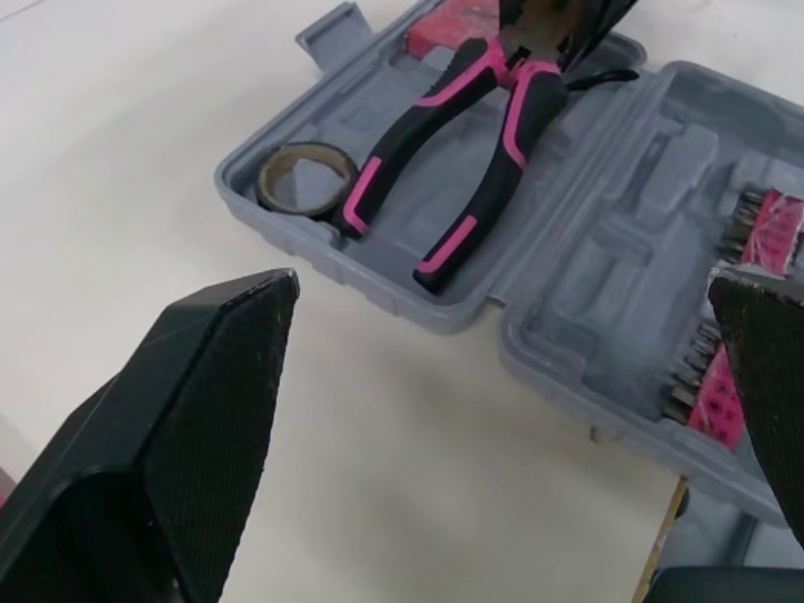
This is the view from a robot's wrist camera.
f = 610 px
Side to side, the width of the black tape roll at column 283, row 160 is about 3.8 cm.
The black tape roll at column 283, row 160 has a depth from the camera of 25.5 cm.
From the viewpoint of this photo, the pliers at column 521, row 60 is 25.0 cm away.
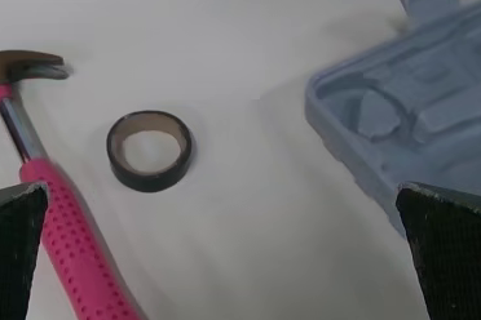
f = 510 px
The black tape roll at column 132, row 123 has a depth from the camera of 26.1 cm.
